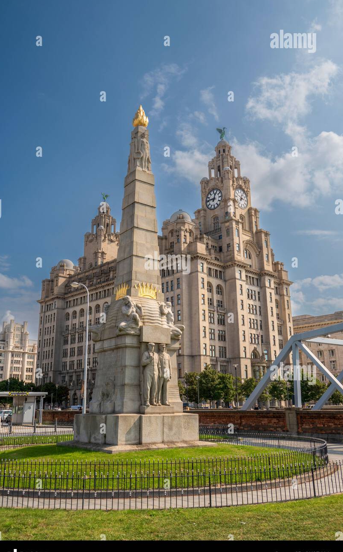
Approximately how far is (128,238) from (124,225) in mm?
1167

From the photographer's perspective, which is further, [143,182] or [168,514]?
[143,182]

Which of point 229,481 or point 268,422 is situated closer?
point 229,481

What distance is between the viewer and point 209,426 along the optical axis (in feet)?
95.3

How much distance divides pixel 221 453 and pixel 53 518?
26.3 ft

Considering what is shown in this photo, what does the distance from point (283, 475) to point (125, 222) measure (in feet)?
44.6

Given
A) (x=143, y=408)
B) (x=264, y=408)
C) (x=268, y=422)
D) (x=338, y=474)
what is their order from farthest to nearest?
(x=264, y=408) → (x=268, y=422) → (x=143, y=408) → (x=338, y=474)

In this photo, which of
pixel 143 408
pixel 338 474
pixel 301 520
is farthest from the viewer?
pixel 143 408

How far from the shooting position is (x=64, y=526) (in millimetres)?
8412

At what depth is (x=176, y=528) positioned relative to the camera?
8176 millimetres

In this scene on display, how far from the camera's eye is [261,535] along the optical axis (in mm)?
7682

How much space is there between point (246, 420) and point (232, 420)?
121cm

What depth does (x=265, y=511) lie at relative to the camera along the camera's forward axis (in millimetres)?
9424

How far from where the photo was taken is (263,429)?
27733 mm

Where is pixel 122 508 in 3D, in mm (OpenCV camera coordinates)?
(-1123, 5380, 9906)

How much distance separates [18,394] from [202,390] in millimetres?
34109

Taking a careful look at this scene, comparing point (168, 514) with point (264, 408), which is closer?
point (168, 514)

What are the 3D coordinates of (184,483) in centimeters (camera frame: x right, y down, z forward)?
(35, 568, 1175)

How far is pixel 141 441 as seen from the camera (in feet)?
53.1

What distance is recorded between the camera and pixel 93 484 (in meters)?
11.6

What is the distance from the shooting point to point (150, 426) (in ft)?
54.2

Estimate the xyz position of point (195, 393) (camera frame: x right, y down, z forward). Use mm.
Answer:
(4033, 19529, 71743)

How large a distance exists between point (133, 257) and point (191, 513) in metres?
12.5
